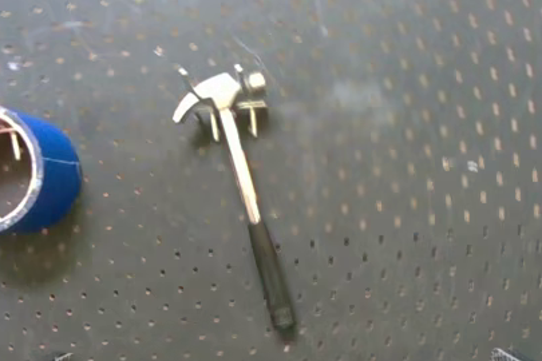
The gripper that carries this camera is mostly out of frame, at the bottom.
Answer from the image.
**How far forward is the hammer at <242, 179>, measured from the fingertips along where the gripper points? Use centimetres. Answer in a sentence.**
Looking down the gripper's axis, the fingertips are behind the hammer at <242, 179> by 23 centimetres.

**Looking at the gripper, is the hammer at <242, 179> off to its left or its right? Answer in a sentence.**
Horizontally, the hammer at <242, 179> is offset from the gripper to the left.

